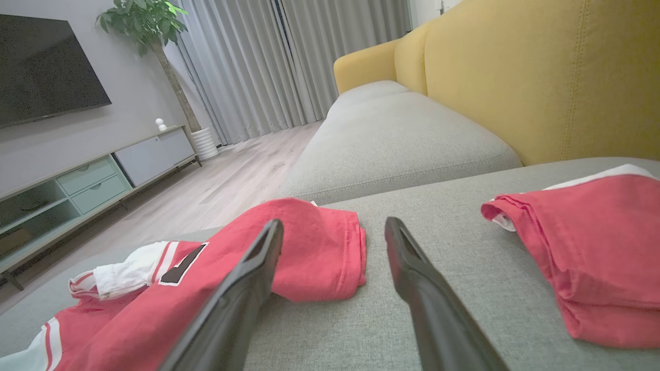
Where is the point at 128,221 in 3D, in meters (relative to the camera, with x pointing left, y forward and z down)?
(1.536, 1.895, 0.119)

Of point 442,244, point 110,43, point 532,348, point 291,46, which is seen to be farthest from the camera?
point 291,46

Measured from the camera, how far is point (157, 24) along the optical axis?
252.8 centimetres

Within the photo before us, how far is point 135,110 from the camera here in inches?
101.45

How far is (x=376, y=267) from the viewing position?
24.0 centimetres

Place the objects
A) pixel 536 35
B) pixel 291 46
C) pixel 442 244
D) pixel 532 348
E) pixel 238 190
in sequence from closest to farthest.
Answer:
pixel 532 348
pixel 442 244
pixel 536 35
pixel 238 190
pixel 291 46

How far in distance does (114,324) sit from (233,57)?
3923 millimetres

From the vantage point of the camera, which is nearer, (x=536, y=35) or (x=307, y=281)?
(x=307, y=281)

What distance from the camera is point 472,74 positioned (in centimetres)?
73.1

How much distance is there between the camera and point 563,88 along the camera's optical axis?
16.21 inches

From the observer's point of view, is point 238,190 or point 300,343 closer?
point 300,343

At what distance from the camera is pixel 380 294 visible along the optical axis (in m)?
0.212

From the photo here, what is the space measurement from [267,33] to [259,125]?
1.178 meters

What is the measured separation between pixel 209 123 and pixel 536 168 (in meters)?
4.114

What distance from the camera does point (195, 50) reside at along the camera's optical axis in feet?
10.942

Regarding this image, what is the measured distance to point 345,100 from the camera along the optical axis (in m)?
1.829

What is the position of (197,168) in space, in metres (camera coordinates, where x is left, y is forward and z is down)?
(1.531, 2.907, -0.426)

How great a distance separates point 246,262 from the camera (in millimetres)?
85

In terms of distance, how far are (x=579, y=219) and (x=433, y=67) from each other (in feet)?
4.033

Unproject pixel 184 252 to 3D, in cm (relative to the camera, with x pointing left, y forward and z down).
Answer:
(18.0, 31.3, 5.8)

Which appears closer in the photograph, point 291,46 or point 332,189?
point 332,189

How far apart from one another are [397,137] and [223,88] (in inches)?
143.54

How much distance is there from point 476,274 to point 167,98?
3759 mm
